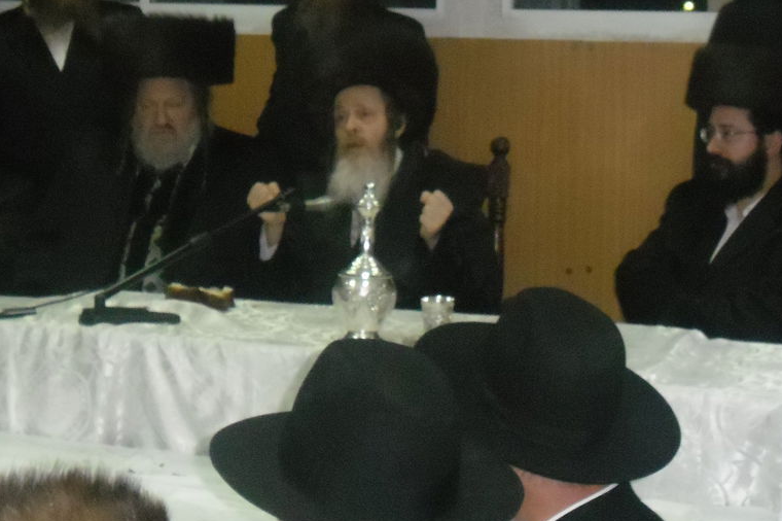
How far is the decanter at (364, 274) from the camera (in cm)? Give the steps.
Opposite edges: (372, 184), (352, 338)
Physical span ≈ 34.9 cm
Span in the image = √((372 − 352)² + (338 − 184)²) = 155 px
Focal length ≈ 1830 px
Distance = focal length × physical span ÷ span in the image = 1830 × 34.9 ÷ 155 = 412.0 cm
